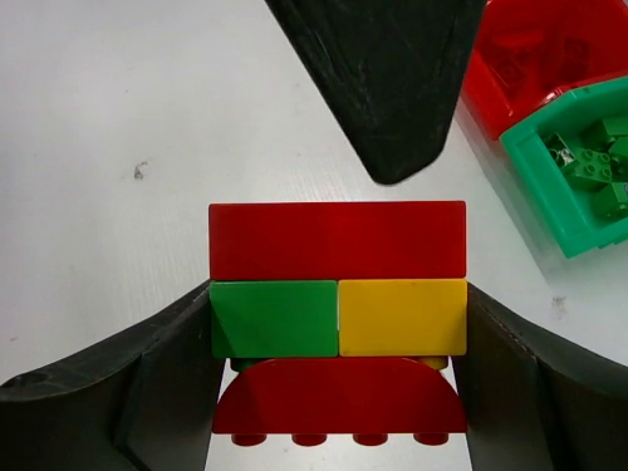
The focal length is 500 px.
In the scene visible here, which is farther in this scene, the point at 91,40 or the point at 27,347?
the point at 91,40

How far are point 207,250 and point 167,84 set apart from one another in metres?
0.162

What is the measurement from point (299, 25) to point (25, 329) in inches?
13.39

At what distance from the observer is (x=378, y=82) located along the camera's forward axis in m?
0.074

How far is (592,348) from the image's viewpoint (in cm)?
38.7

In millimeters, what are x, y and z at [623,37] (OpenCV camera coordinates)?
(297, -191, 452)

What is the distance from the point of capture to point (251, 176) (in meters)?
0.408

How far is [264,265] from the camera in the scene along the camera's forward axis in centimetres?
12.2

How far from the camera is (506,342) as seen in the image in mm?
93

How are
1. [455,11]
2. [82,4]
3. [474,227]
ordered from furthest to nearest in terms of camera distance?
[82,4]
[474,227]
[455,11]

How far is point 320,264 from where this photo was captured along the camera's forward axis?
0.121 metres

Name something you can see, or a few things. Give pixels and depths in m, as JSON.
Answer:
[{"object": "green bricks", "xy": [604, 166], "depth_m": 0.430}]

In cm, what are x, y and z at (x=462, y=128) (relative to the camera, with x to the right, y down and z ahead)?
(14.2, -10.2, 46.2)

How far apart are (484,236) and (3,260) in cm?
36.8

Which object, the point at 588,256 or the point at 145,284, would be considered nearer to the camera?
the point at 145,284

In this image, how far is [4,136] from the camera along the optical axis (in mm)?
393

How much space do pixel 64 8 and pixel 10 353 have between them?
1.028ft

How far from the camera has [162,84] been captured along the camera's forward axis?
434mm
